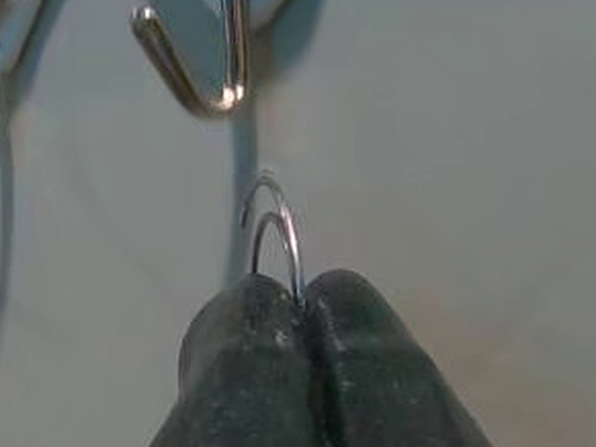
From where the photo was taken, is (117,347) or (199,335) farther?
(117,347)

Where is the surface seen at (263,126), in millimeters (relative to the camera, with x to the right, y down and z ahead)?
(-5, -14, 124)

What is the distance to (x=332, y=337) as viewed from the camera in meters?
0.08

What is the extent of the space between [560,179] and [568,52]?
1.5 centimetres

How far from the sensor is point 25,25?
0.15 meters

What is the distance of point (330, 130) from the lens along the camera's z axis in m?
0.12

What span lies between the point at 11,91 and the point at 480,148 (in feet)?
0.31

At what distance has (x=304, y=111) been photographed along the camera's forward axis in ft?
0.39

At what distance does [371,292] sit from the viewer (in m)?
0.10

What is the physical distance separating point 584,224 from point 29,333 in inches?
4.31

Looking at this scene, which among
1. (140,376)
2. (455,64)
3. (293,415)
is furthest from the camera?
(140,376)

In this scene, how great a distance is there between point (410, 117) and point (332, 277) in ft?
0.08

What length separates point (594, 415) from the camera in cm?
10.3

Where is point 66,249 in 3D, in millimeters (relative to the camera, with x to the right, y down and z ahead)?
(-43, 5, 152)

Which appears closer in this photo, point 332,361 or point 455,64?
point 332,361

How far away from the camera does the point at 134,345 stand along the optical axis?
14.5cm

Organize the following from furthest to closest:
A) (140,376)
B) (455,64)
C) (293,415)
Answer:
(140,376)
(455,64)
(293,415)

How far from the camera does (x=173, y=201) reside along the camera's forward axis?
135mm

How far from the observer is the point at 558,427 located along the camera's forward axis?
4.16 inches

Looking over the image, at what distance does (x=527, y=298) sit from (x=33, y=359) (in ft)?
0.33

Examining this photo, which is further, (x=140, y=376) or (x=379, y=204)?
(x=140, y=376)

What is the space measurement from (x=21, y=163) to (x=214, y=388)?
0.10m

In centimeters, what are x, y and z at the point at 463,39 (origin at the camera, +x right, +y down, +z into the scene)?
(2.0, -2.3, 10.6)
